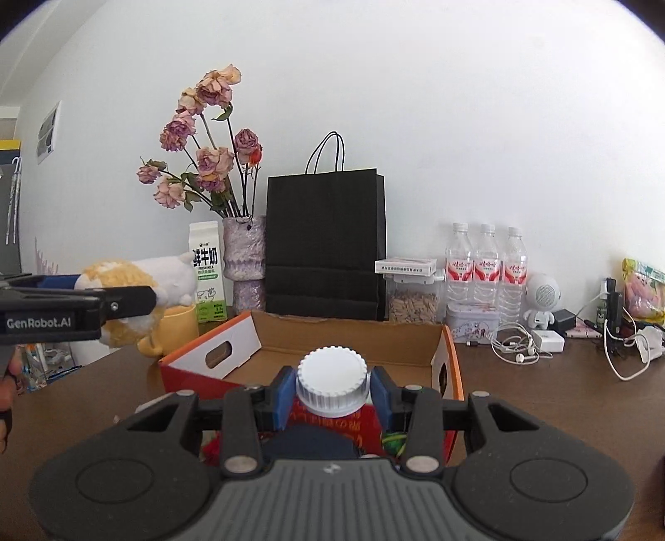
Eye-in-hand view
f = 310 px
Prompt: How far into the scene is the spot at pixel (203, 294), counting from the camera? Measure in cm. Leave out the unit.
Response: 67.5

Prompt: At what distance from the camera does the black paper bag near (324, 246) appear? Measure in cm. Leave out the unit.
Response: 62.5

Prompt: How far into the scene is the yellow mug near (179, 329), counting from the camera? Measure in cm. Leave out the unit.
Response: 49.7

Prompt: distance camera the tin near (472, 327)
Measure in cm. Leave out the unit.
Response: 54.2

